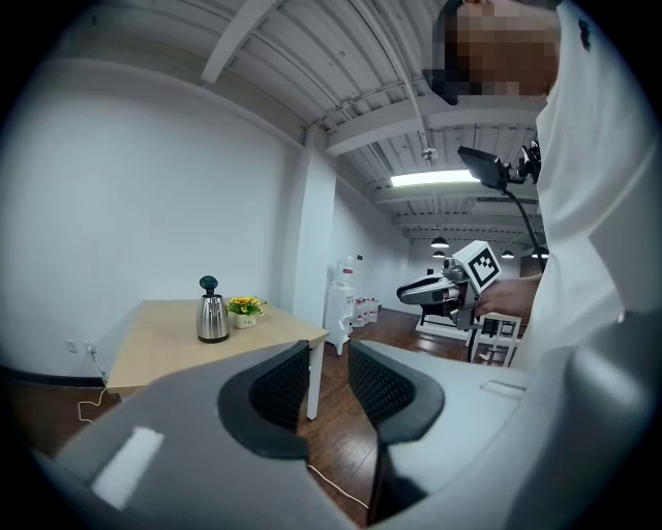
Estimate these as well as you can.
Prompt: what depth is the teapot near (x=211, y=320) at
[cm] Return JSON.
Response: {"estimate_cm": 57}

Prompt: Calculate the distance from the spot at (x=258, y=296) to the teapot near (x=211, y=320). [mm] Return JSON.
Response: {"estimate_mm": 1007}

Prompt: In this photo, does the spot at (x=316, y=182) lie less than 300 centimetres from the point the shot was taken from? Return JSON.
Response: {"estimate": true}

